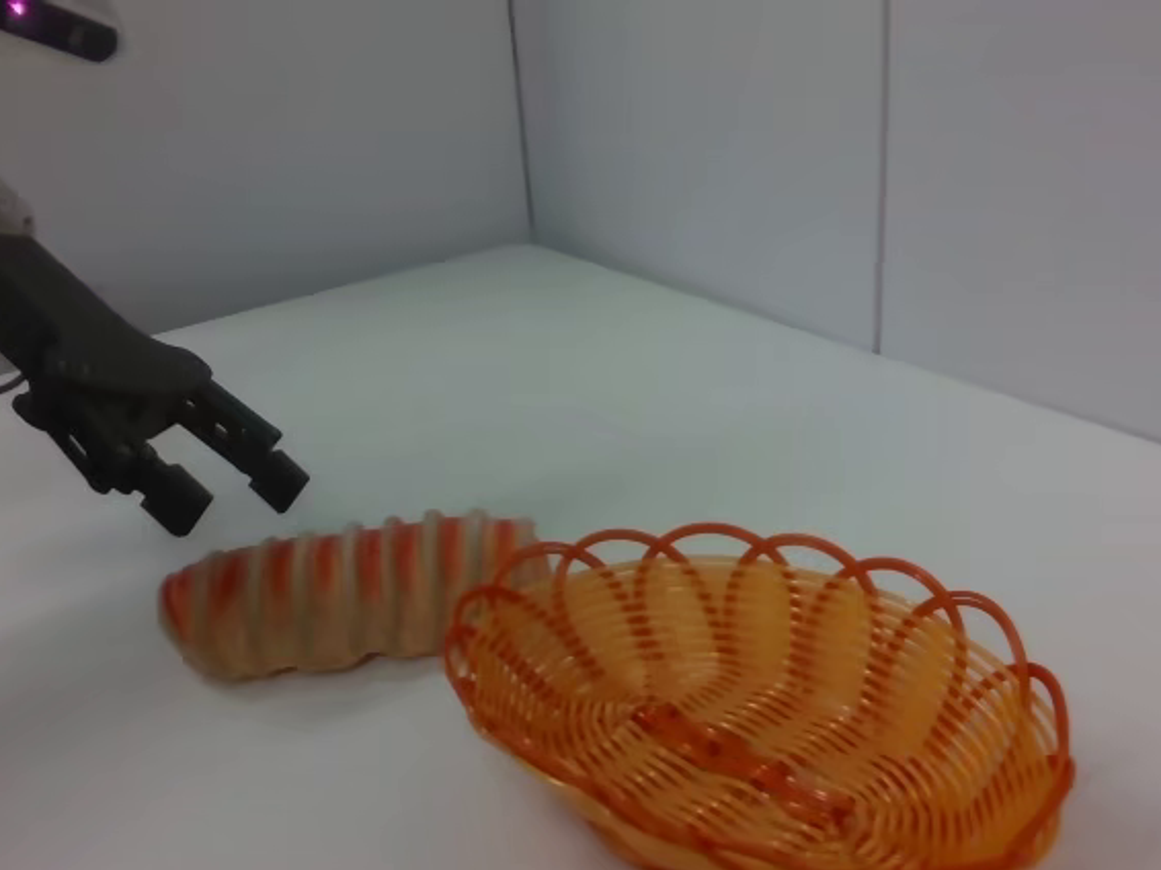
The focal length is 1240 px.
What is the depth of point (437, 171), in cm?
96.8
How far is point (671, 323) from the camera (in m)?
0.779
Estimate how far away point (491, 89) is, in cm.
96.4
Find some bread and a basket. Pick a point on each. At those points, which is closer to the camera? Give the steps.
Bread: pixel (347, 587), depth ≈ 45.0 cm
Basket: pixel (755, 717), depth ≈ 38.1 cm
Depths: 38.1 < 45.0
Closer: basket
